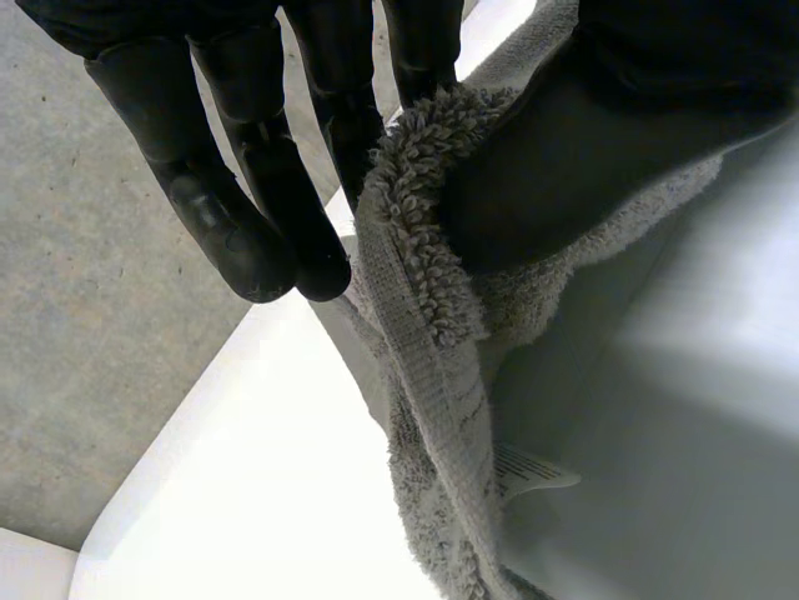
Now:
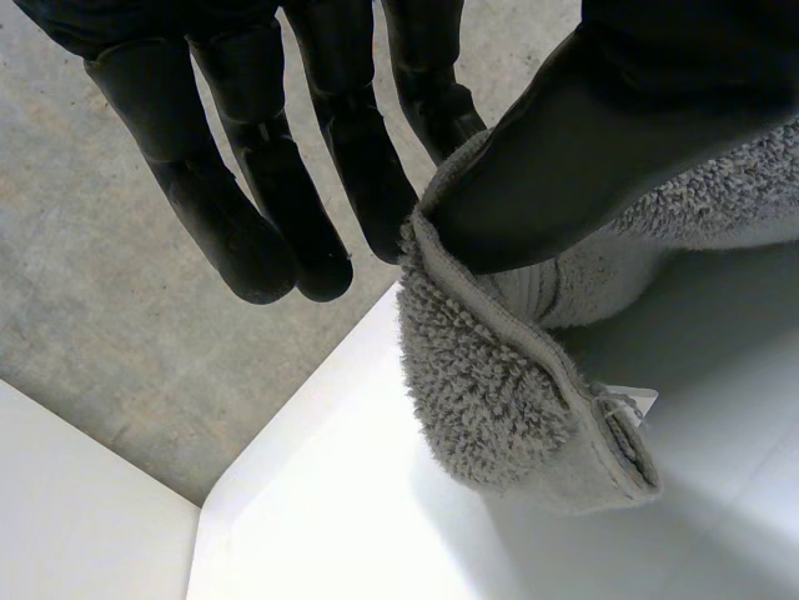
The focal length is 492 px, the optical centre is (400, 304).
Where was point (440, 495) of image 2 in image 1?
[267, 536]
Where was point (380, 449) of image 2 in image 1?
[229, 481]
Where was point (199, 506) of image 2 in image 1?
[76, 551]
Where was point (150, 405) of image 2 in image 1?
[1, 454]
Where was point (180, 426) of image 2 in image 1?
[43, 470]
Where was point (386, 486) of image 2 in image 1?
[227, 526]
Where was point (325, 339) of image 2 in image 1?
[198, 353]
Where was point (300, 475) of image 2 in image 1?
[162, 513]
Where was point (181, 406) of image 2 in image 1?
[41, 449]
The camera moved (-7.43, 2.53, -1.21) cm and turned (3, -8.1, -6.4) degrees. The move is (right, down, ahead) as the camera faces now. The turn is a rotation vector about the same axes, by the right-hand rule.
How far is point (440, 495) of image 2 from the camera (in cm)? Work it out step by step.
In image 1: (267, 536)
Lens distortion: small
With the camera's turn undone = (267, 536) rotated by (-3, 8.1, 6.4) degrees = (311, 548)
Shift in x = 311 − 440 = -129 px
Pixels from centre = 311 − 400 = -89 px
Depth = (focal length × move right − pixels from centre × move ahead) / shift = (492 × (-7.43) − (-89) × (-1.21)) / (-129) = (-3655.56 − 107.69) / (-129) = -3763.25 / (-129) = 29.2 cm
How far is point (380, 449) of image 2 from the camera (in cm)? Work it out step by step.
In image 1: (229, 481)
Lens distortion: small
With the camera's turn undone = (229, 481) rotated by (-3, 8.1, 6.4) degrees = (282, 487)
Shift in x = 282 − 380 = -98 px
Pixels from centre = 282 − 400 = -118 px
Depth = (focal length × move right − pixels from centre × move ahead) / shift = (492 × (-7.43) − (-118) × (-1.21)) / (-98) = (-3655.56 − 142.78) / (-98) = -3798.34 / (-98) = 38.8 cm
